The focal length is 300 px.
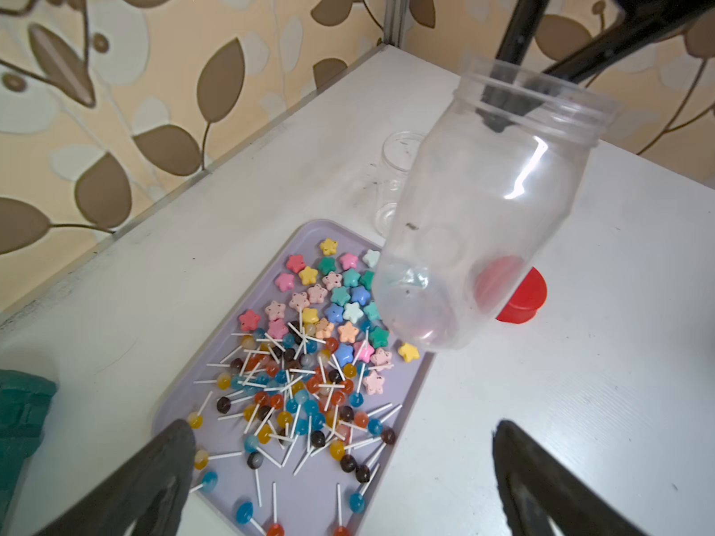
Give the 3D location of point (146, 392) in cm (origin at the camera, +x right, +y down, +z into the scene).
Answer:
(-22.8, 12.6, 31.4)

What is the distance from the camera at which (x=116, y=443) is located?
291 millimetres

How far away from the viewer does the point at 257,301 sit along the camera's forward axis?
36.3cm

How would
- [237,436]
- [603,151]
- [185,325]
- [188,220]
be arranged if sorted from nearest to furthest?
[237,436]
[185,325]
[188,220]
[603,151]

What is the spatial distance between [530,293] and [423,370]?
14.9cm

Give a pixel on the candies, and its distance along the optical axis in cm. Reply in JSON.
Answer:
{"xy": [311, 362], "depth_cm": 32.9}

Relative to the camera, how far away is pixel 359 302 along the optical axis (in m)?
0.357

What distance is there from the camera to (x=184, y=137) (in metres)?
0.444

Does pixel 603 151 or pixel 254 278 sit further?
pixel 603 151

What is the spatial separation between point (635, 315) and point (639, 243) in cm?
10.9

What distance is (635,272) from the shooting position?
1.311 feet

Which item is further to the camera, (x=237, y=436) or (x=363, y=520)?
(x=237, y=436)

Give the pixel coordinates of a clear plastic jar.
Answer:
(487,217)

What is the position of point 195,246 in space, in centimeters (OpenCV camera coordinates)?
(-22.3, -2.7, 40.2)

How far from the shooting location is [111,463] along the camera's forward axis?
0.283m

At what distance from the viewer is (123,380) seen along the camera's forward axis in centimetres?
31.9

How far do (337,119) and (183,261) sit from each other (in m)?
0.342

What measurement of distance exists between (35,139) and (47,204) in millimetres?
75

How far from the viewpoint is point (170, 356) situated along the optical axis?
0.332 m
